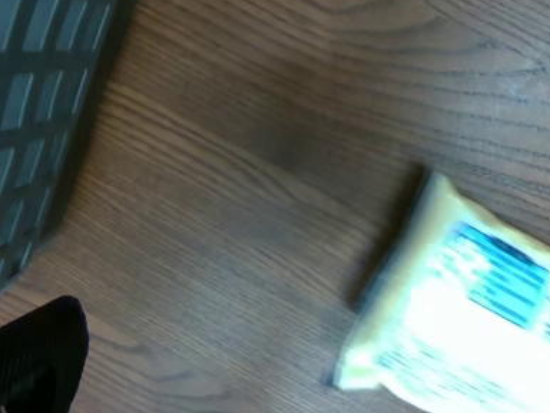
> would 4.4 inches of forward travel leave the gripper short of the packet
True or false?
true
> Exercise: find the lateral displacement from the fingertips to the packet. I need it in inches.
3.4 inches right
> up or down in the picture so the gripper points at the packet
down
